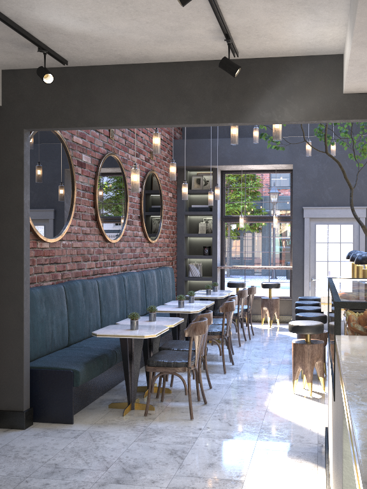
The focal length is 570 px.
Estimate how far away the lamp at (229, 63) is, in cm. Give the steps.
Opposite edges: (230, 44), (219, 68)
Physical span: about 17.8 cm
Span in the image = sqrt((230 - 219)^2 + (68 - 44)^2) = 26 px
Distance = focal length * physical span / span in the image = 570 * 17.8 / 26 = 390.2 cm
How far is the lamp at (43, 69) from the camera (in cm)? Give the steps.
Opposite edges: (41, 52), (50, 83)
Physical span: about 23.7 cm
Span in the image = sqrt((50 - 41)^2 + (83 - 52)^2) = 32 px
Distance = focal length * physical span / span in the image = 570 * 23.7 / 32 = 422.2 cm
